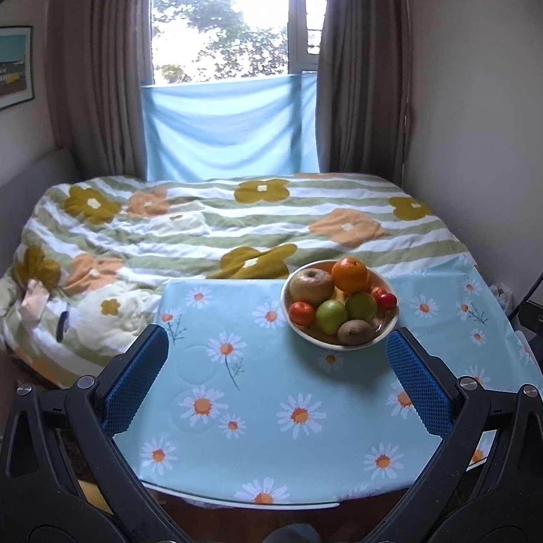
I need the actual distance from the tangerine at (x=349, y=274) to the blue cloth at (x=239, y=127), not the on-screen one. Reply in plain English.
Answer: Going straight from the tangerine at (x=349, y=274) to the blue cloth at (x=239, y=127) covers 1397 millimeters.
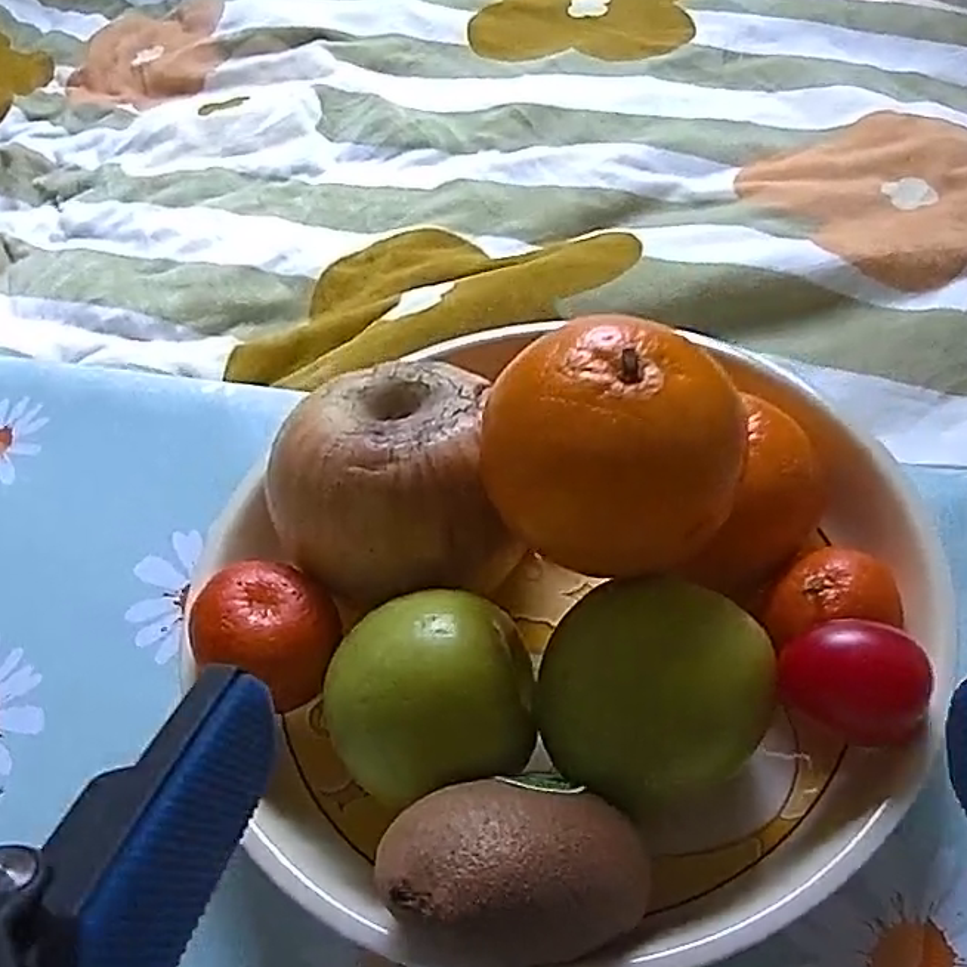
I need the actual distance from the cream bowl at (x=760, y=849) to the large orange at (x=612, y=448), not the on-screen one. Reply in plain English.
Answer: Going straight from the cream bowl at (x=760, y=849) to the large orange at (x=612, y=448) covers 105 millimeters.
